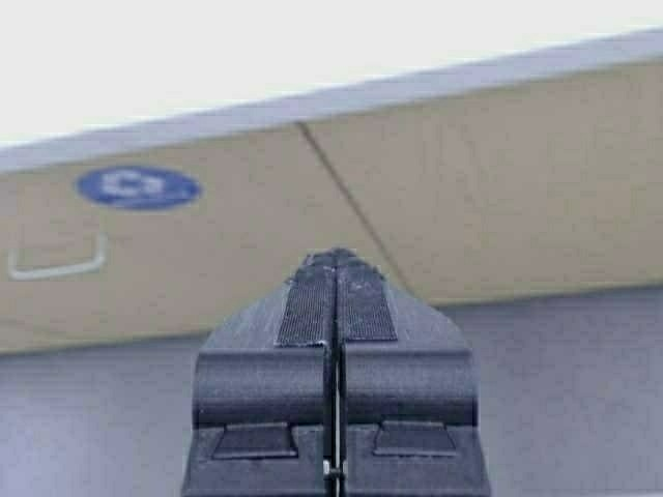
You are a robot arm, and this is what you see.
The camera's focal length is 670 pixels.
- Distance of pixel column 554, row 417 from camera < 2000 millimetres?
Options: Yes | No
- Yes
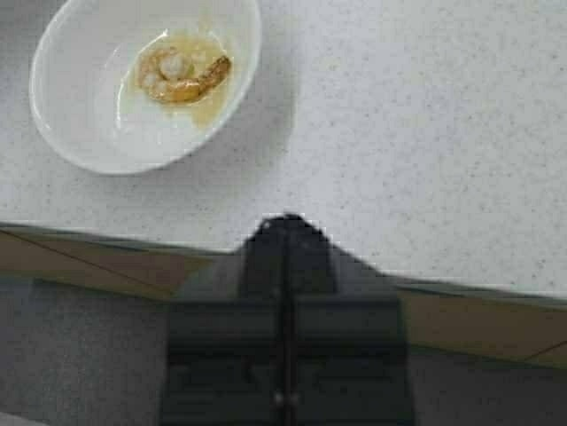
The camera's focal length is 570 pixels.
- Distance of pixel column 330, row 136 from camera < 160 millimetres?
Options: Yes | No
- No
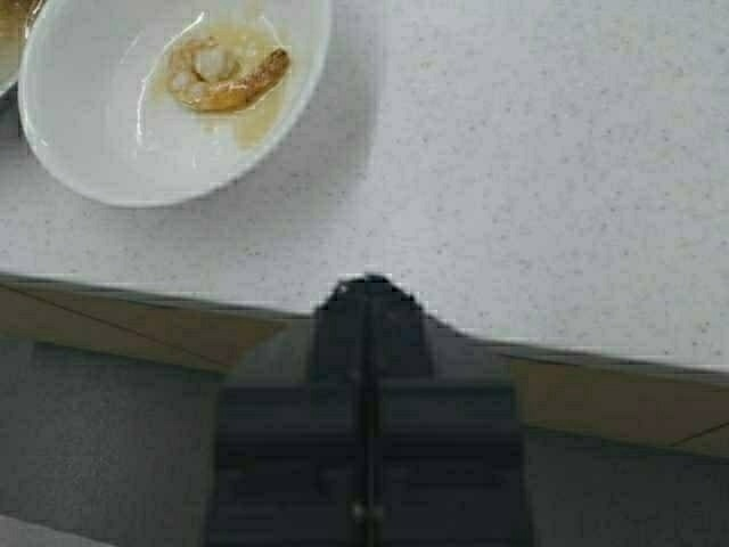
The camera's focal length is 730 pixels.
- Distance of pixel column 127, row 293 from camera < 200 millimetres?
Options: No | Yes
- No
